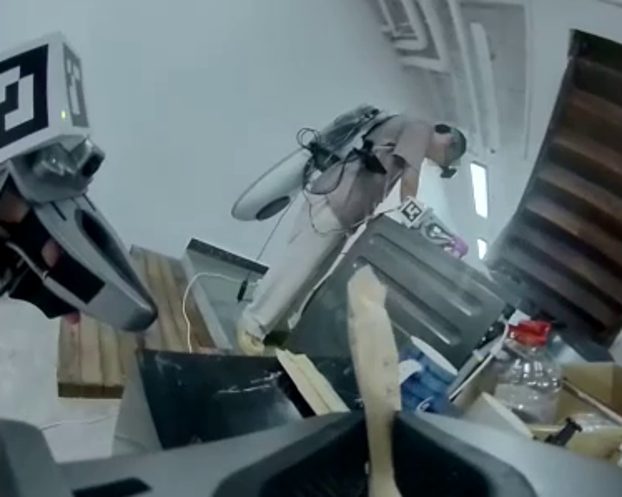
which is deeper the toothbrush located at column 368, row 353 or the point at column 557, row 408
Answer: The point at column 557, row 408 is the farther one.
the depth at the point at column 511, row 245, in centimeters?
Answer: Around 175.7 cm.
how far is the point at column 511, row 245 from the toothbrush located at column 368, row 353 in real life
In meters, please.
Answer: 2.388 m
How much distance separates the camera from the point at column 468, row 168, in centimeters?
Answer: Maybe 255.5 cm.
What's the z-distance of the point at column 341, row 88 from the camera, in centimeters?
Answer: Approximately 180.4 cm.
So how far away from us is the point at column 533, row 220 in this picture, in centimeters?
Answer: Maybe 147.6 cm.
